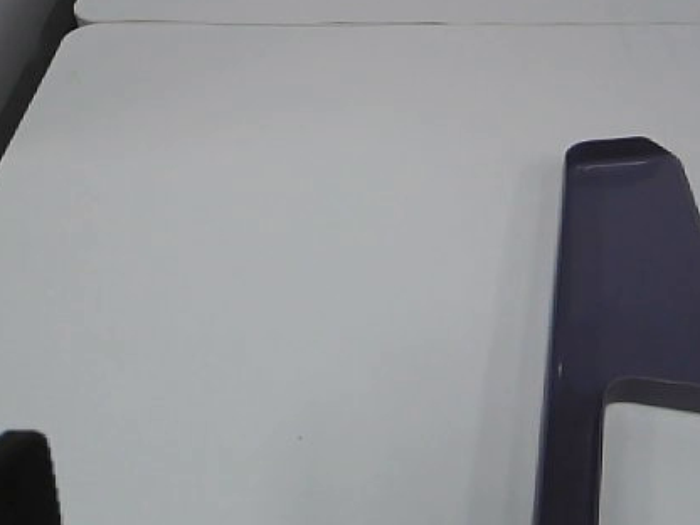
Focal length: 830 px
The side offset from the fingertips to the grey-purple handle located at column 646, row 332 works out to 150 millimetres right.
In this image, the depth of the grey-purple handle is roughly 473 millimetres.
